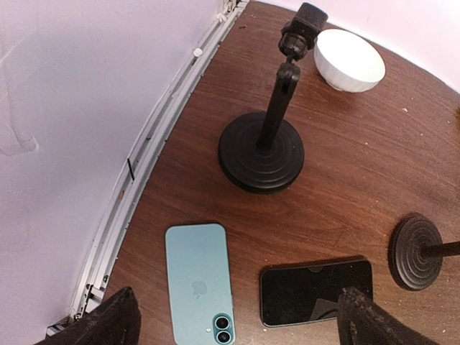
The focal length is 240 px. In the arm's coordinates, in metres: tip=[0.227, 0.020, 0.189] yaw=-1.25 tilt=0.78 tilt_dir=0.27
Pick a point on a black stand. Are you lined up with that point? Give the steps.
Black stand: pixel (417, 251)
Going straight down, the gripper lands at: (230, 280)
Offset right in the picture ~ 0.261 m
Offset up in the picture ~ 0.017 m
Picture right, in the arm's axes = (cos(yaw), sin(yaw)) = (cos(-1.25), sin(-1.25)) = (0.315, -0.949)
Picture up, in the arm's axes = (-sin(yaw), cos(yaw)) = (0.949, 0.315)
Move = offset right * picture right + offset up * picture up = 0.261 * (0.315, -0.949) + 0.017 * (0.949, 0.315) = (0.098, -0.242) m
Goal = tip + move = (0.227, 0.020) + (0.098, -0.242) = (0.325, -0.222) m
Length of the move = sqrt(0.098**2 + (-0.242)**2) = 0.261 m
Lined up (within 0.02 m)? 0.261 >= 0.02, so no
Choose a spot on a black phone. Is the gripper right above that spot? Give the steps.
Black phone: pixel (297, 294)
Going straight down, the gripper lands at: (230, 280)
Offset right in the picture ~ 0.078 m
Offset up in the picture ~ -0.019 m
Picture right, in the arm's axes = (cos(yaw), sin(yaw)) = (cos(-1.25), sin(-1.25)) = (0.315, -0.949)
Picture up, in the arm's axes = (-sin(yaw), cos(yaw)) = (0.949, 0.315)
Move = offset right * picture right + offset up * picture up = 0.078 * (0.315, -0.949) + (-0.019) * (0.949, 0.315) = (0.007, -0.080) m
Goal = tip + move = (0.227, 0.020) + (0.007, -0.080) = (0.234, -0.060) m
Length of the move = sqrt(0.007**2 + (-0.080)**2) = 0.080 m
Lined up (within 0.02 m)? 0.080 >= 0.02, so no
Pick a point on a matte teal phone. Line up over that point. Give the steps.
Matte teal phone: pixel (197, 256)
Going straight down, the gripper lands at: (230, 280)
Offset right in the picture ~ -0.039 m
Offset up in the picture ~ 0.027 m
Picture right, in the arm's axes = (cos(yaw), sin(yaw)) = (cos(-1.25), sin(-1.25)) = (0.315, -0.949)
Picture up, in the arm's axes = (-sin(yaw), cos(yaw)) = (0.949, 0.315)
Move = offset right * picture right + offset up * picture up = -0.039 * (0.315, -0.949) + 0.027 * (0.949, 0.315) = (0.013, 0.046) m
Goal = tip + move = (0.227, 0.020) + (0.013, 0.046) = (0.240, 0.066) m
Length of the move = sqrt(0.013**2 + 0.046**2) = 0.048 m
Lined up before moving (within 0.02 m)? 0.048 >= 0.02, so no
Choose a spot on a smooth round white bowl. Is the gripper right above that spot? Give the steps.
Smooth round white bowl: pixel (348, 62)
Going straight down, the gripper lands at: (230, 280)
Offset right in the picture ~ 0.189 m
Offset up in the picture ~ 0.319 m
Picture right, in the arm's axes = (cos(yaw), sin(yaw)) = (cos(-1.25), sin(-1.25)) = (0.315, -0.949)
Picture up, in the arm's axes = (-sin(yaw), cos(yaw)) = (0.949, 0.315)
Move = offset right * picture right + offset up * picture up = 0.189 * (0.315, -0.949) + 0.319 * (0.949, 0.315) = (0.362, -0.079) m
Goal = tip + move = (0.227, 0.020) + (0.362, -0.079) = (0.589, -0.059) m
Length of the move = sqrt(0.362**2 + (-0.079)**2) = 0.371 m
Lined up (within 0.02 m)? 0.371 >= 0.02, so no
